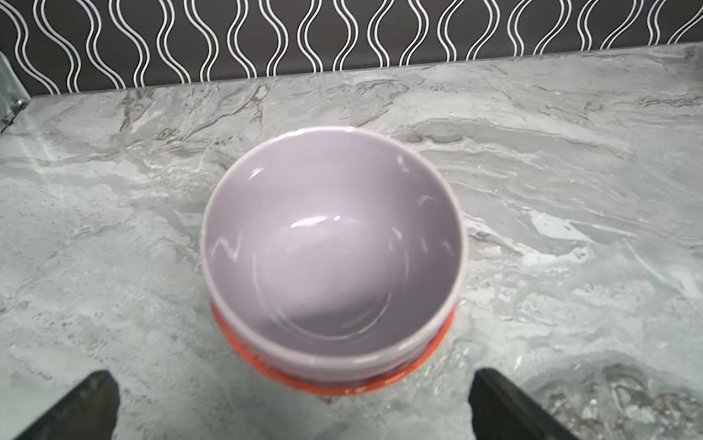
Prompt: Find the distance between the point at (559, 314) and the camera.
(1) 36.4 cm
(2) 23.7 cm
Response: 2

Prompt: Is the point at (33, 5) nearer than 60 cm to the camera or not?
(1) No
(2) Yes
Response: 2

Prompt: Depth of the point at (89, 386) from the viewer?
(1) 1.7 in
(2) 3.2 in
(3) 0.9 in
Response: 2

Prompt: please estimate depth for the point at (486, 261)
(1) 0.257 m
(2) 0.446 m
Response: 1

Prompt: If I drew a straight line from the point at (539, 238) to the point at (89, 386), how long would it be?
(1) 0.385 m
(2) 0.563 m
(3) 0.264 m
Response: 3

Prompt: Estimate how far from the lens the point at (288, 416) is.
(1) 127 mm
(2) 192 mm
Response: 2

